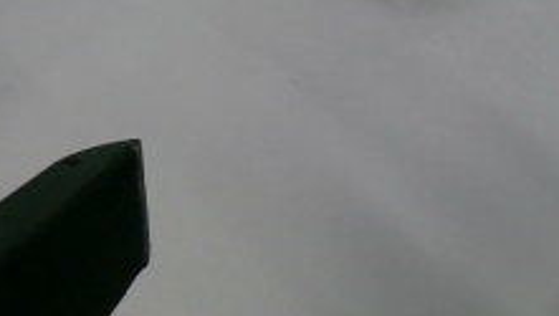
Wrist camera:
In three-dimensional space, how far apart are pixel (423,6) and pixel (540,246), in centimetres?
12.8 centimetres
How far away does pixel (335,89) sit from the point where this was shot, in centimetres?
25.0 centimetres
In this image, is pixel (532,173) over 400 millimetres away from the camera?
no
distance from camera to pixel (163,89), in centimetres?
27.0 centimetres
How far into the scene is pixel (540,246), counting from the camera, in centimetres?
19.9 centimetres
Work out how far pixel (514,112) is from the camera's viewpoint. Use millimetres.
225 millimetres
